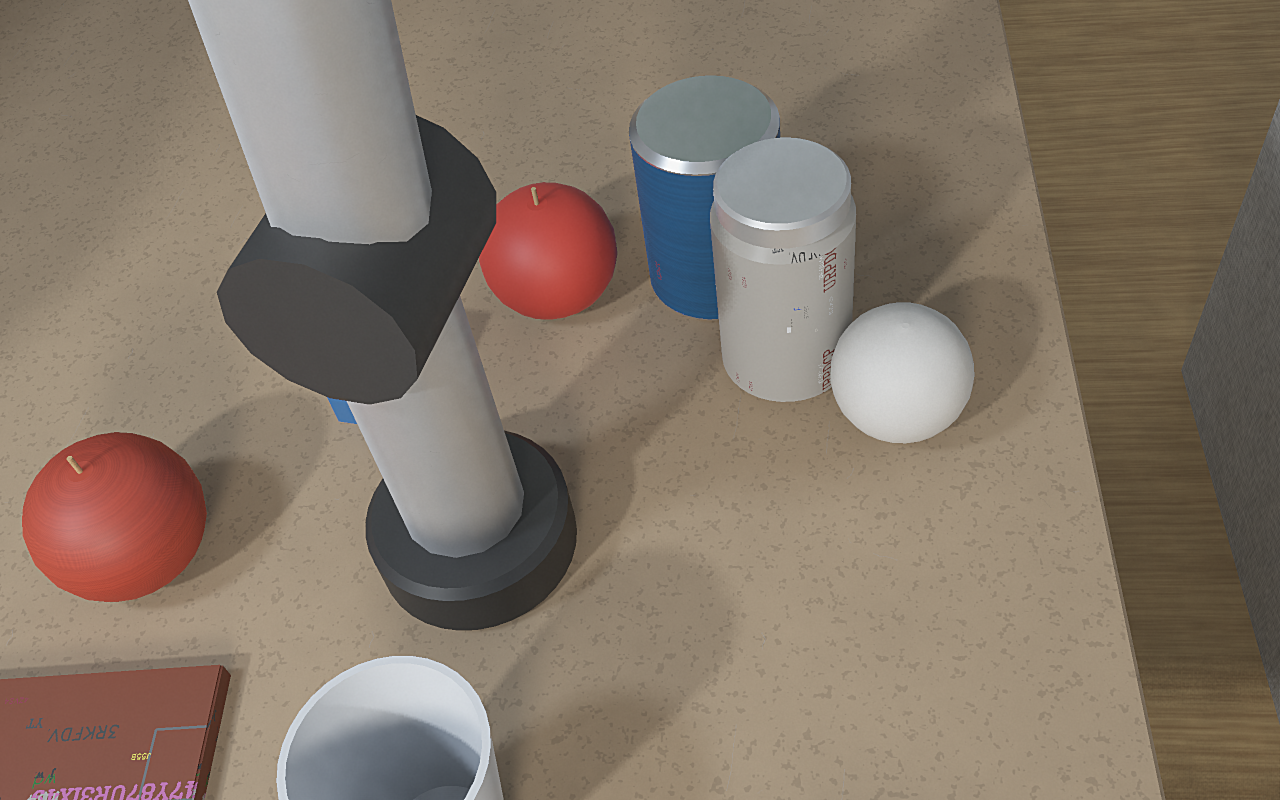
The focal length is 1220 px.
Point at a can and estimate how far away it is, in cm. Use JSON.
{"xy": [684, 174], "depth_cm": 57.5}
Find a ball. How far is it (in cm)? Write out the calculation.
Pixel: (902, 372)
Opposite edges: (831, 372), (973, 372)
Span in pixels = 973 - 831 = 142 px
Actual span ≈ 6.4 cm
Depth = focal length · actual span / span in pixels = 1220 · 6.4 / 142 = 55.0 cm
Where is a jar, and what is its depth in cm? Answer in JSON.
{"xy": [783, 265], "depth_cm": 53.5}
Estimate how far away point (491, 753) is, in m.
0.423
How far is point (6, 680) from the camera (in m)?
0.553
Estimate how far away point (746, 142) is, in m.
0.578
